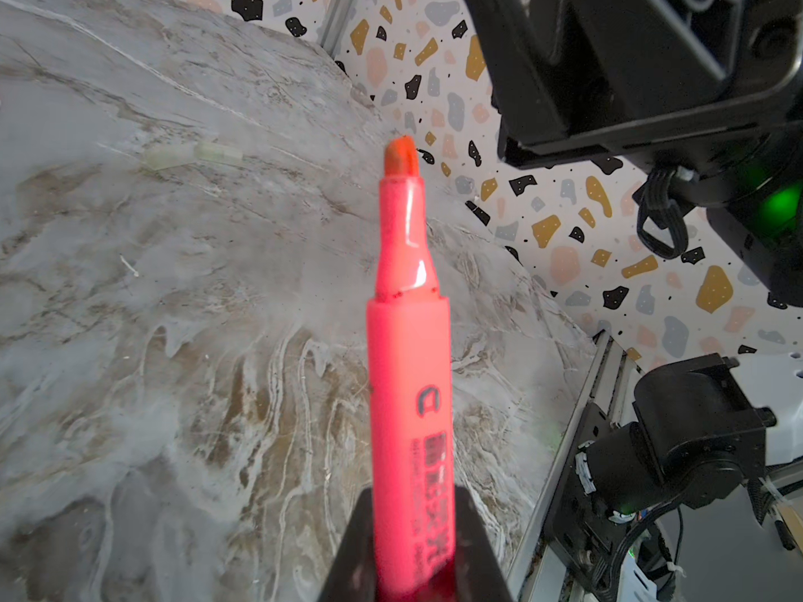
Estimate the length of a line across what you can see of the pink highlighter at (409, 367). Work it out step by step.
Physical size ≈ 1.4 cm
Edges: (368, 369), (450, 367)
Size in the image = sqrt((450 - 368)^2 + (369 - 367)^2) = 82 px
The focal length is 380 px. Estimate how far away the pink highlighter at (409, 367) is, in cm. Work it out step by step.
Depth = focal length * physical size / size in the image = 380 * 1.4 / 82 = 6.5 cm
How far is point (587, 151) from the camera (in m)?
0.129
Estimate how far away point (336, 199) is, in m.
0.429
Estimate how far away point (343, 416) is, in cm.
26.9
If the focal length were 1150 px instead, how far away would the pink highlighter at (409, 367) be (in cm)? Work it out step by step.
Depth = focal length * physical size / size in the image = 1150 * 1.4 / 82 = 19.6 cm
